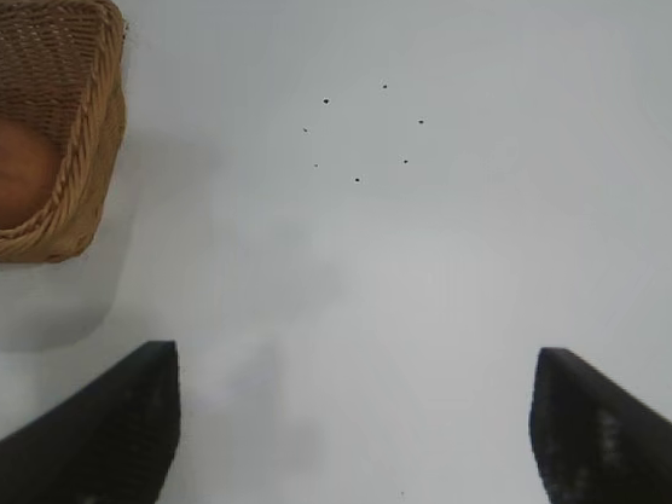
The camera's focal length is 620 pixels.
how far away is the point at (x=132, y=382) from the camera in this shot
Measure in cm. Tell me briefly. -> It's roughly 10.0cm from the lens.
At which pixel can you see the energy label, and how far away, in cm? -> I don't see an energy label.
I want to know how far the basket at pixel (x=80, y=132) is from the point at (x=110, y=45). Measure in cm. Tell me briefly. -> It's about 6.5cm.
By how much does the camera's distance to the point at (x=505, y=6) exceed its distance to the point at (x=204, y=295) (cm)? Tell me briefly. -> The point at (x=505, y=6) sits 8.1cm further back.
